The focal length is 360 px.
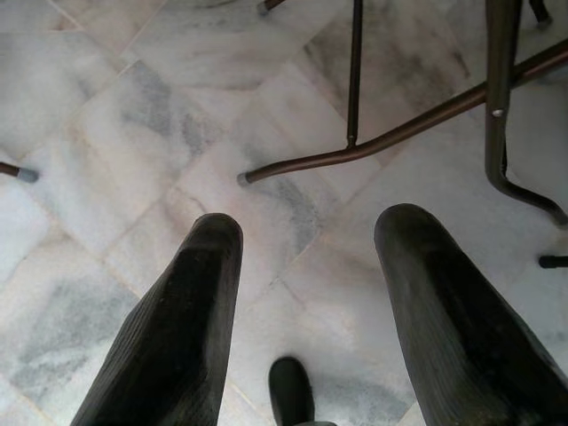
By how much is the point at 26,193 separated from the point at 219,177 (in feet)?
1.242

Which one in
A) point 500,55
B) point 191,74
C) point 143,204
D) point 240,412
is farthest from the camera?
point 191,74

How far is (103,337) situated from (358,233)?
499 millimetres

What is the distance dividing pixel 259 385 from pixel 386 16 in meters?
0.827

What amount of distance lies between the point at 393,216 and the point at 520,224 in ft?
2.353

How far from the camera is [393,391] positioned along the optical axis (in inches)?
24.53

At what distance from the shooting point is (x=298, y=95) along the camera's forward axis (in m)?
0.760

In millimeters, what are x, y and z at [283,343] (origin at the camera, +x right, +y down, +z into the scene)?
(-10, 230, 636)

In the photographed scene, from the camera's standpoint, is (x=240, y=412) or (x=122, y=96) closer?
(x=240, y=412)

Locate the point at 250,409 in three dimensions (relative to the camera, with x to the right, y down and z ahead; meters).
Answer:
(-0.065, 0.335, 0.610)

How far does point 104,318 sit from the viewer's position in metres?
0.644

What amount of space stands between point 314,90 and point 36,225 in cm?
61.1

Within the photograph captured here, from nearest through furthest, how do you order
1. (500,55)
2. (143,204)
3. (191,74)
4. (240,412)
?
(500,55) → (240,412) → (143,204) → (191,74)

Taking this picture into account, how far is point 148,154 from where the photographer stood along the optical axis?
721mm

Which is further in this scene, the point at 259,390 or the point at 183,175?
the point at 183,175

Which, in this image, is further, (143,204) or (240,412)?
(143,204)

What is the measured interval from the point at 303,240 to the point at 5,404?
582 millimetres

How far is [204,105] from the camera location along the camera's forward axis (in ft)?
2.475

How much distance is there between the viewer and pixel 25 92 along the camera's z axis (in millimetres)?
772

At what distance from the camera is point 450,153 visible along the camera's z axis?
0.723 metres

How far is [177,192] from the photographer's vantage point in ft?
2.294

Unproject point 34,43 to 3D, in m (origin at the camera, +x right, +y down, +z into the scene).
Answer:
(-0.583, -0.386, 0.818)

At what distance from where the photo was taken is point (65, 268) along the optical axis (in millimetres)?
664
